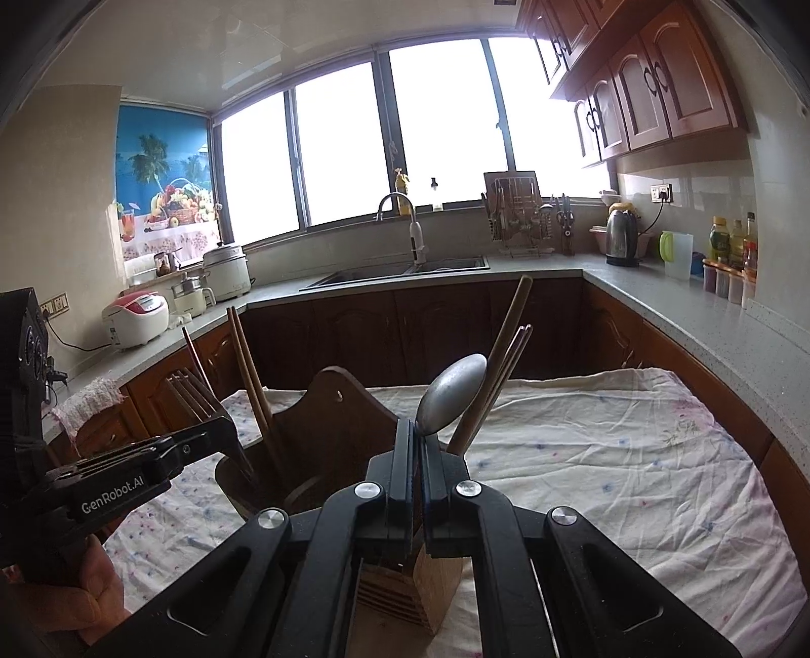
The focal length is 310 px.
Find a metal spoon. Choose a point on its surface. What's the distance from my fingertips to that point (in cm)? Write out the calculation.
Where the fingertips would meet: at (414, 433), depth ≈ 12.9 cm
Metal spoon: at (454, 389), depth ≈ 11.2 cm
Forward = object depth - fingertip depth = 11.2 - 12.9 = -1.7 cm
Right of the fingertips ≈ 1.4 cm
Down from the fingertips ≈ -2.1 cm
Distance = sqrt(forward^2 + right^2 + down^2) = sqrt((-1.7)^2 + 1.4^2 + (-2.1)^2) = 3.0 cm
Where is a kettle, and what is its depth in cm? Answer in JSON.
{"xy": [622, 222], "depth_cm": 92.3}
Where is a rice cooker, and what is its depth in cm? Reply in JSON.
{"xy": [150, 316], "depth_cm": 92.4}
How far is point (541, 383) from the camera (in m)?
0.426
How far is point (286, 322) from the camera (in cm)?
129.5
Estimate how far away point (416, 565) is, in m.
0.107
